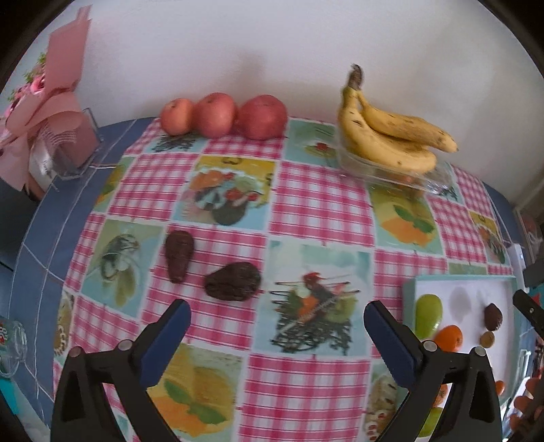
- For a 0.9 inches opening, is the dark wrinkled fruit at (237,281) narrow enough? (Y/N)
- N
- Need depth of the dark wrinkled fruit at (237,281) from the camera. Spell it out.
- seven inches
